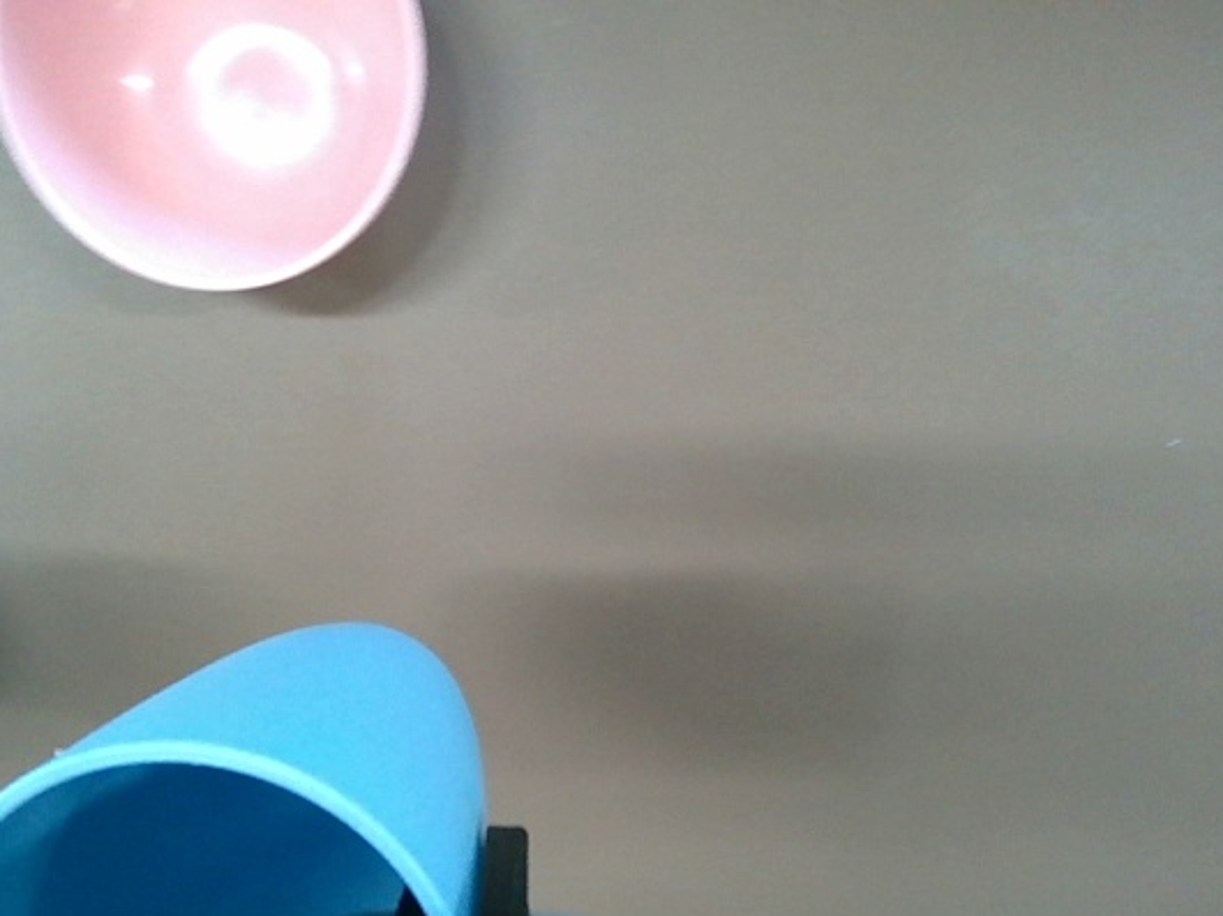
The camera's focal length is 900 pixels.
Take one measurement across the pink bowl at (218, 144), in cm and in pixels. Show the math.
True size: about 12.9 cm
Edge pixels: (5, 145), (411, 145)
Size in the image = 411 - 5 = 406 px
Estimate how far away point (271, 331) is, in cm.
34.8
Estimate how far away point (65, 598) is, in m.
0.377
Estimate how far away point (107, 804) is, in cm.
16.6
